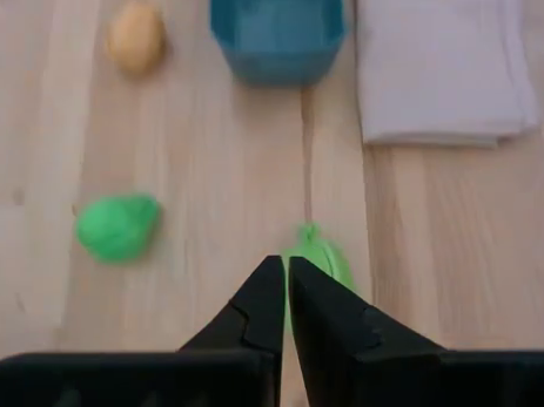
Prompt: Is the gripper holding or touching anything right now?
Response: Possibly a green object at its fingertips

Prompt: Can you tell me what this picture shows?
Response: A black gripper reaches over a light wooden surface with a teal container, a pale folded cloth, a rounded tan object and two bright green objects on it.

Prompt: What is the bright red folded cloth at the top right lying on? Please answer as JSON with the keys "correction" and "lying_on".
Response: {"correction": "The folded cloth is not bright red; it is a pale whitish-lavender.", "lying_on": "a light wooden surface"}

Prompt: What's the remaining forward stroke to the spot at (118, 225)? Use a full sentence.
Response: The gripper's remaining advance to be level with the spot at (118, 225) is 14.4 centimetres.

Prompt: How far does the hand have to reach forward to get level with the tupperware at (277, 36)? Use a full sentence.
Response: Along where the gripper points, the separation between its tips and the tupperware at (277, 36) is 25.8 centimetres.

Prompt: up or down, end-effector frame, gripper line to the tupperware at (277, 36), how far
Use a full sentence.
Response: The up/down move of the end effector in its own frame that lines it up with the tupperware at (277, 36) is 8.4 centimetres up.

